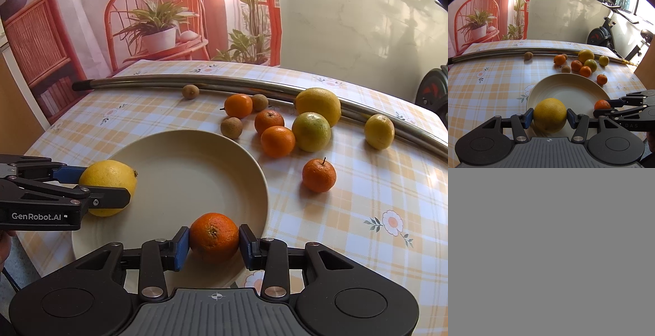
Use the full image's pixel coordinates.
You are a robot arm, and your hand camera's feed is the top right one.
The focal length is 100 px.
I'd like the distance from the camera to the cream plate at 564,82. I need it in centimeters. 24.6 centimeters.
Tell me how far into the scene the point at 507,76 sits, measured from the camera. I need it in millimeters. 250 millimeters.
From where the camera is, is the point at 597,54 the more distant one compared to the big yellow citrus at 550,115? Yep.
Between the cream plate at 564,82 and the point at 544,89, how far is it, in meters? 0.059 meters.
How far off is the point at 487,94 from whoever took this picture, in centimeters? 20.1 centimeters.
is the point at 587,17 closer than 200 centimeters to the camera Yep.
